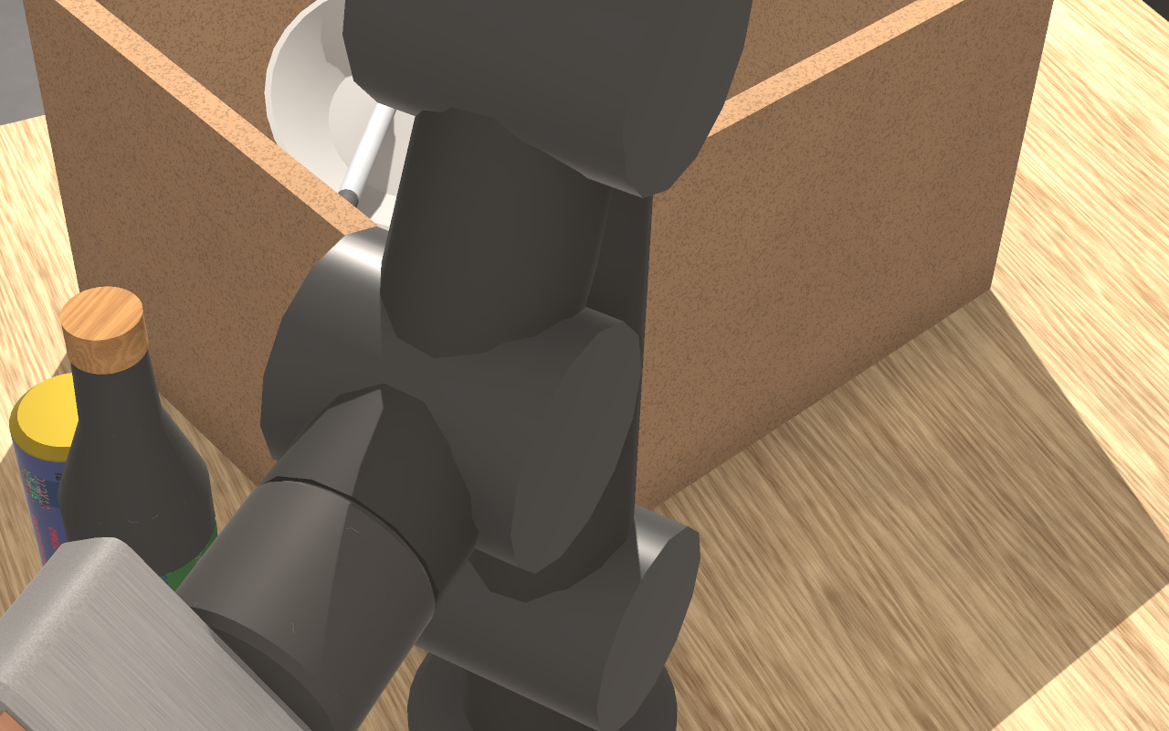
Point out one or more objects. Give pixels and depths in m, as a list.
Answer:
- pen (366, 153): 0.936 m

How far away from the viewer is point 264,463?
0.965m

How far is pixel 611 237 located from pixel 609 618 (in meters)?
0.171

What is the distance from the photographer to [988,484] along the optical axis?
1.001 metres

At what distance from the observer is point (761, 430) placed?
1.016m

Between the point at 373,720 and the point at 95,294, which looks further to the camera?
the point at 373,720

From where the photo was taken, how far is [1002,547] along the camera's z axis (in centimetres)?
97.0

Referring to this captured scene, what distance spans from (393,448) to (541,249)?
76 millimetres

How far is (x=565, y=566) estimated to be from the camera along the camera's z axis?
74.1cm

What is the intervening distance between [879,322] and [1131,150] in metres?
0.269

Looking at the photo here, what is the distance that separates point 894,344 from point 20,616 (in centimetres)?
61.6

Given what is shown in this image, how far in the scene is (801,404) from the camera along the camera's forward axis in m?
1.031

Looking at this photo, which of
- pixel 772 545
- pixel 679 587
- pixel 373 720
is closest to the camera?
pixel 679 587

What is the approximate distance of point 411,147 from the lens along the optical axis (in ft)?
2.049

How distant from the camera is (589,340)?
62.6cm

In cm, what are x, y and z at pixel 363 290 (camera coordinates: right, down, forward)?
(-7.2, -2.4, 64.1)

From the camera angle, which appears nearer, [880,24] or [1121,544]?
[880,24]

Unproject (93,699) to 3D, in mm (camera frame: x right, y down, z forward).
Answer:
(-135, 92, 544)
